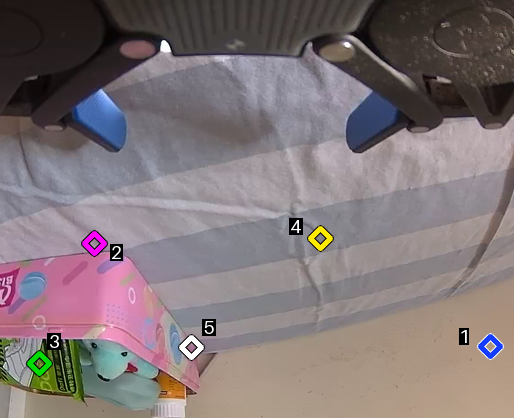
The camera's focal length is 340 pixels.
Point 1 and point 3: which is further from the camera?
Point 1 is the more distant one.

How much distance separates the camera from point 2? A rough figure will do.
Somewhere near 240 mm.

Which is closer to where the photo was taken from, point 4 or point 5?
That would be point 4.

